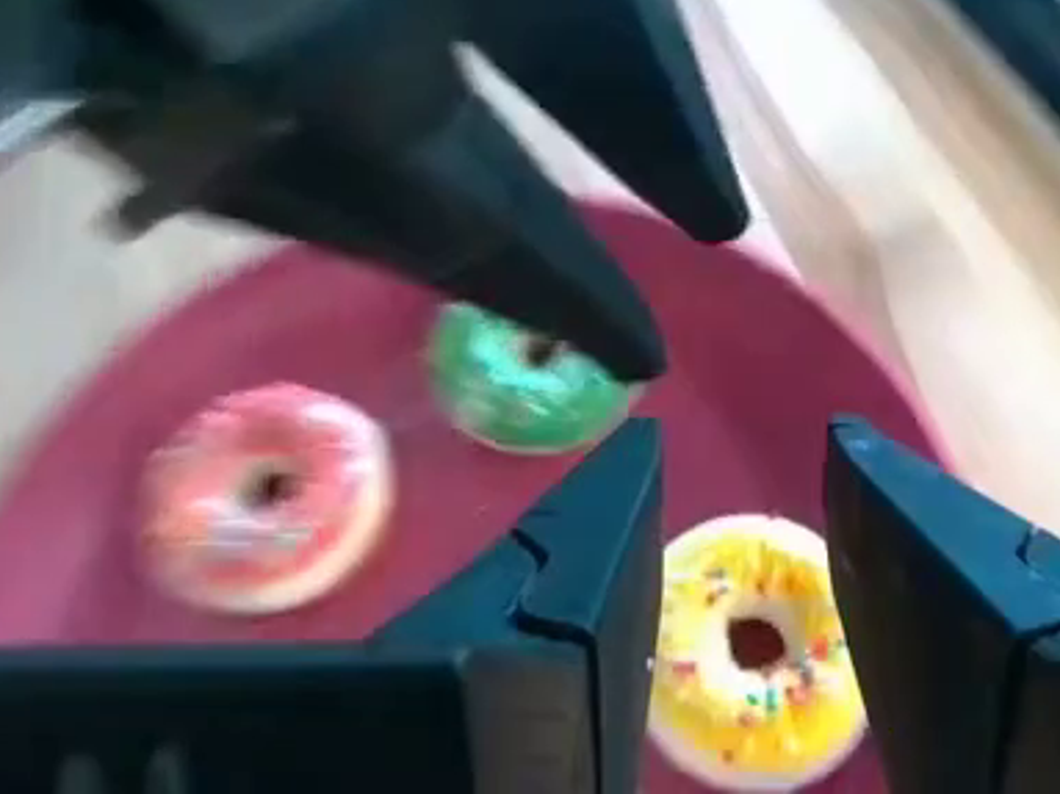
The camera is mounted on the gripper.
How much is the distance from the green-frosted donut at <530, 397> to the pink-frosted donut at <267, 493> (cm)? I'd say 6cm.
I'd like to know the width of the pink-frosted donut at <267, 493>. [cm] About 5cm, judging by the image.
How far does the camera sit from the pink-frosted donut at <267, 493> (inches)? Maybe 7in.
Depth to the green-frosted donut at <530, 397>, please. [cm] Approximately 19cm.
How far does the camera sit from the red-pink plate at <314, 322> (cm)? It's roughly 21cm from the lens.
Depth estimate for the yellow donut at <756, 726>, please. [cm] I'd say 15cm.
